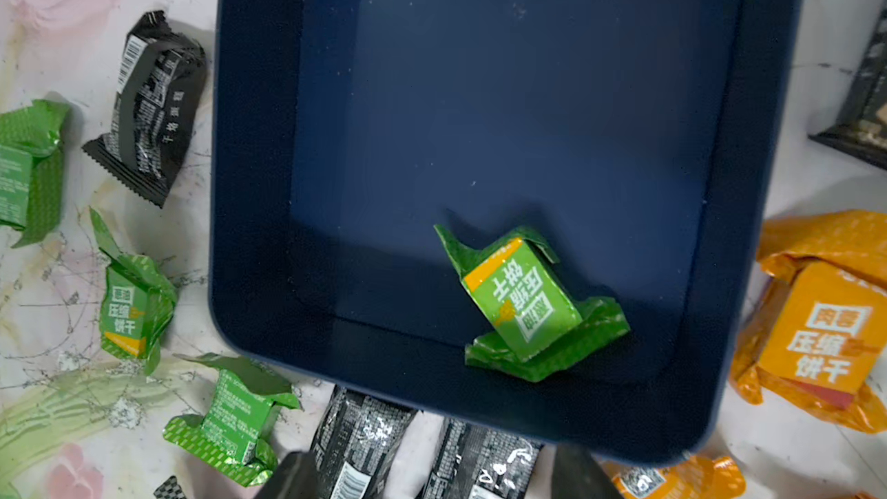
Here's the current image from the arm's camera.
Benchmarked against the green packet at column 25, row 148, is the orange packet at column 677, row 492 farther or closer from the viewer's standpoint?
Closer.
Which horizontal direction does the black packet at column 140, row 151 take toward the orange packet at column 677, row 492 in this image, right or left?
Right.
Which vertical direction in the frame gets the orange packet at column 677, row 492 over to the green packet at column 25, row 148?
Up.
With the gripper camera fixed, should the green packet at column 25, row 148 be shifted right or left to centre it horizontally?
Right.
